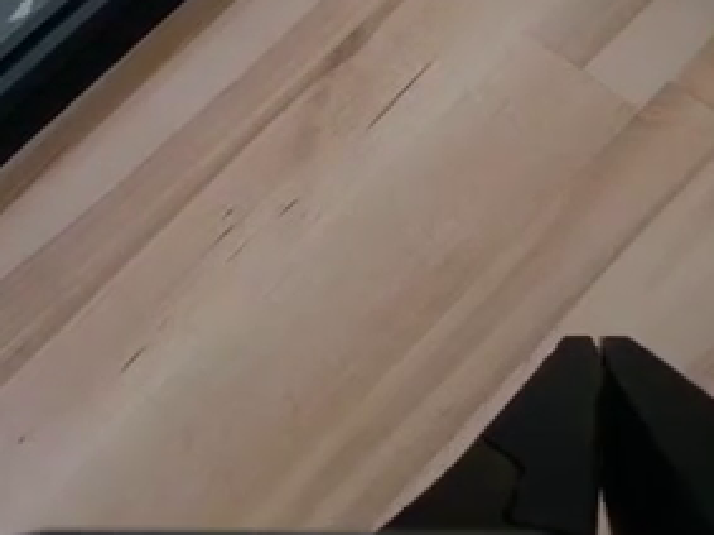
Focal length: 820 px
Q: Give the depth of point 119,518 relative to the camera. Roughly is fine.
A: ~24 centimeters
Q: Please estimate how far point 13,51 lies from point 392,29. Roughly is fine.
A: ~13 centimeters
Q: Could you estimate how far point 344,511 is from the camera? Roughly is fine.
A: ~21 centimeters
